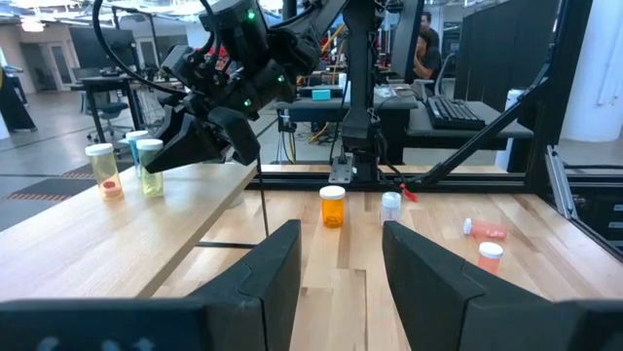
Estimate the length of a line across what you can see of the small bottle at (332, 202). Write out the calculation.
True size ~ 7.4 cm
Endpoints: (332, 186), (332, 227)
Size in pixels = 227 - 186 = 41 px
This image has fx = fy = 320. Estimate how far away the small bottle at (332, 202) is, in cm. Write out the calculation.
Depth = focal length * true size / size in pixels = 320 * 7.4 / 41 = 57.8 cm
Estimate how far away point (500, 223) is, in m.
0.552
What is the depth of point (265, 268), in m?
0.070
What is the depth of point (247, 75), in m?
0.383
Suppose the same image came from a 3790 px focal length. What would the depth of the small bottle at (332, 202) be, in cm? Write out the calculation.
Depth = focal length * true size / size in pixels = 3790 * 7.4 / 41 = 684.0 cm
